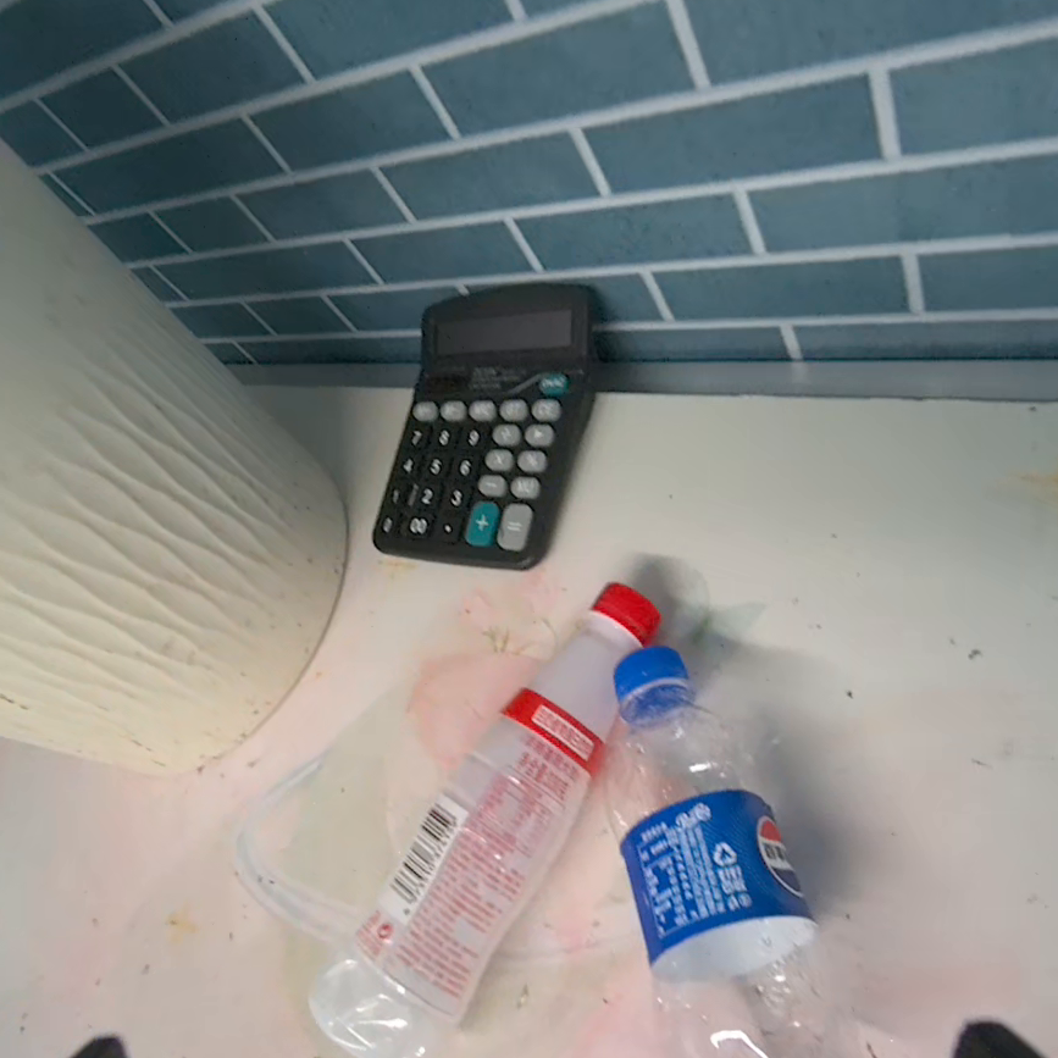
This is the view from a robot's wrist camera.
Which way would a fan aimed from the blue-labelled bottle seen at (752, 1012) at the black calculator push the air, right or left as seen by the camera?
A. left B. right
A.
Suppose you list the objects from nearest to farthest relative to the camera. Is the black calculator listed earlier than the blue-labelled bottle seen at (752, 1012)?
A. no B. yes
A.
If a sheet slid horizontally across the camera's lens and covered the blue-labelled bottle seen at (752, 1012) before the black calculator, which side did it come in from, right or left?
A. left B. right
B.
If fog creeps into the image from the bottom edge, which of the black calculator or the blue-labelled bottle seen at (752, 1012) is swallowed first?
A. the blue-labelled bottle B. the black calculator
A.
